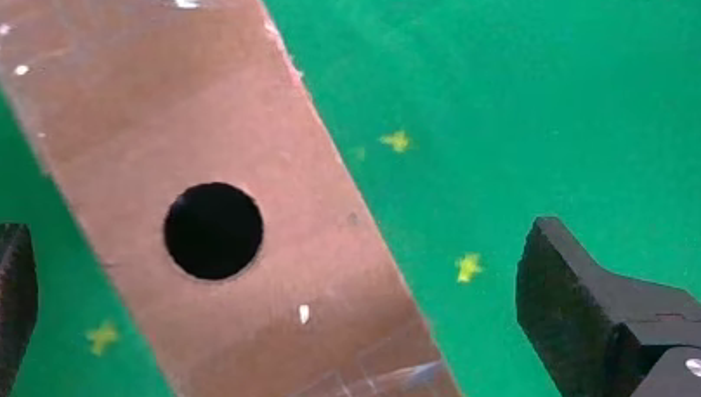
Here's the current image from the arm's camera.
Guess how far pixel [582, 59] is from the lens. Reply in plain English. The z-distance from the camera to pixel [582, 59] is 477 millimeters.
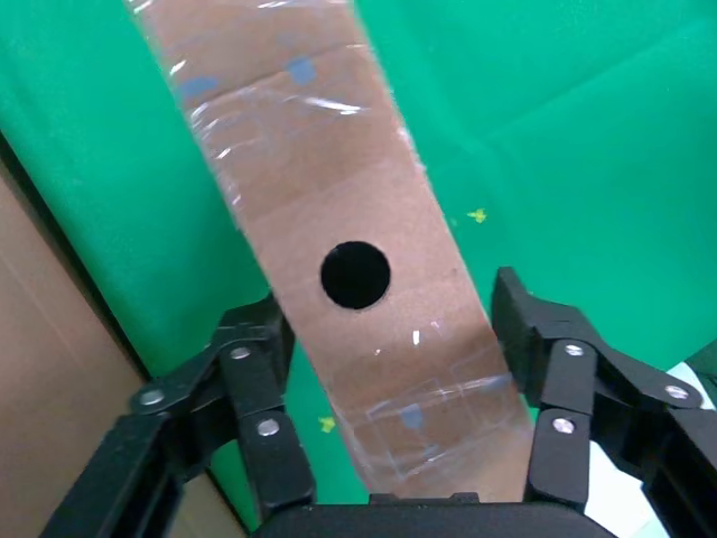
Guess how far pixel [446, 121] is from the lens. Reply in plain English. The z-distance from the camera to pixel [446, 121] is 401 millimeters.
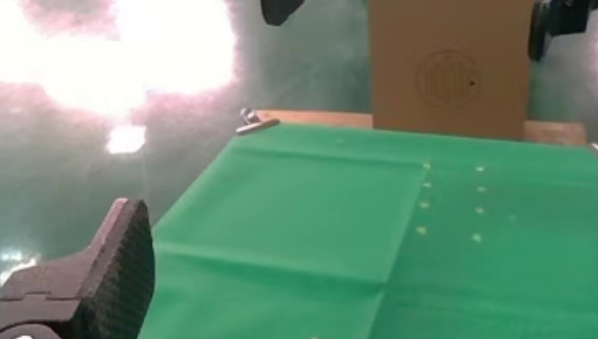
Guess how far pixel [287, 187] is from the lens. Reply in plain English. The z-distance from the camera to pixel [287, 187] is 1042 millimeters.
